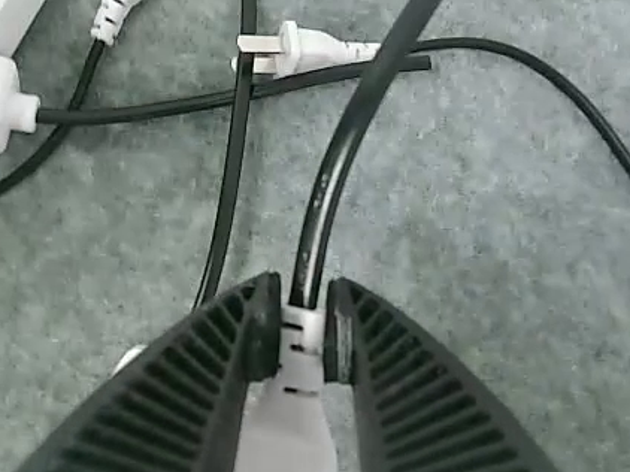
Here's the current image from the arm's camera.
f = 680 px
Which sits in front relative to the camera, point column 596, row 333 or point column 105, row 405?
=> Point column 105, row 405
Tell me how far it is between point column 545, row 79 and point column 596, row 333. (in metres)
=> 0.096 meters
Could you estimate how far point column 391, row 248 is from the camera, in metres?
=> 0.237 meters
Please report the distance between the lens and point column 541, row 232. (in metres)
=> 0.245 meters
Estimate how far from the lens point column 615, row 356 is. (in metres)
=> 0.241 meters
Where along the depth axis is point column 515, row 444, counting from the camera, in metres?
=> 0.088 meters
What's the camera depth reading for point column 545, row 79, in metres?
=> 0.255 meters
